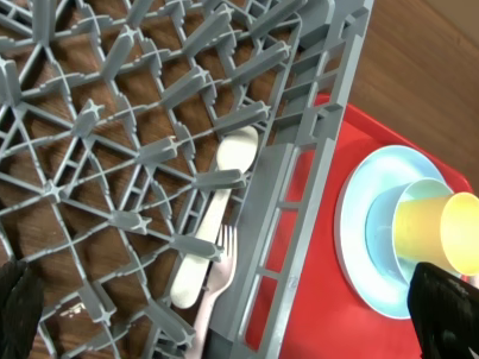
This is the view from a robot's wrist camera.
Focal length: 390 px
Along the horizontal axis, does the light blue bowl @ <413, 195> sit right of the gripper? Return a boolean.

True

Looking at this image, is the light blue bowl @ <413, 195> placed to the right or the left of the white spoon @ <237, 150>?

Right

